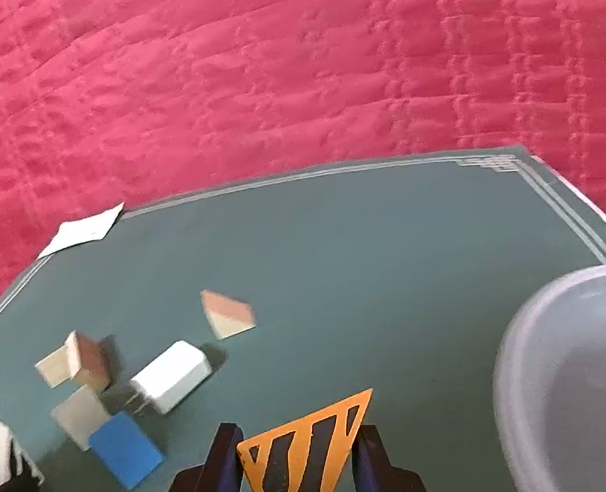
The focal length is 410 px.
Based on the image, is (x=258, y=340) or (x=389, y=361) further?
(x=258, y=340)

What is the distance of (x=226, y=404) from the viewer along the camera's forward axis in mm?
230

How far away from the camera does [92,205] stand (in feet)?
2.247

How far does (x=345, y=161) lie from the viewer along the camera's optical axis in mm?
591

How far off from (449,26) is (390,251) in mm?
399

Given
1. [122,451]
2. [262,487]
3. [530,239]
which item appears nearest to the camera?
[262,487]

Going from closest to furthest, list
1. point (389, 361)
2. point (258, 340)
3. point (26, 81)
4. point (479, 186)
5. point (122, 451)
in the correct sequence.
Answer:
point (122, 451), point (389, 361), point (258, 340), point (479, 186), point (26, 81)

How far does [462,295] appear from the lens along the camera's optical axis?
0.900 feet

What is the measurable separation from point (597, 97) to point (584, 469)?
2.046 ft

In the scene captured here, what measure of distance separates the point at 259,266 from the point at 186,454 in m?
0.198

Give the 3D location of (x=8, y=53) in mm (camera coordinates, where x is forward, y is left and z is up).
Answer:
(567, 542, 406)

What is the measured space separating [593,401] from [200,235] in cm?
42.0

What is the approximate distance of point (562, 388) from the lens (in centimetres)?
18.1

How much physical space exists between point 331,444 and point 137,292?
13.14 inches

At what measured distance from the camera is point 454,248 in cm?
33.1

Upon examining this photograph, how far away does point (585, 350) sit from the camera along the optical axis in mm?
197

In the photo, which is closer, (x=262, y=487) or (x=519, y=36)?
(x=262, y=487)

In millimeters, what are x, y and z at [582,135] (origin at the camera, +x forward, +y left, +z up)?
(543, -451, 206)

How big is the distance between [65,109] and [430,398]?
72.5 centimetres

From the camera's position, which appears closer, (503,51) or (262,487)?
(262,487)

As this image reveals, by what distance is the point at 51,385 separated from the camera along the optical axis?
277 mm

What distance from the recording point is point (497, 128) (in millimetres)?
569

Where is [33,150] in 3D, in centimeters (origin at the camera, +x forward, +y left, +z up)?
(65.2, 50.8, 21.1)
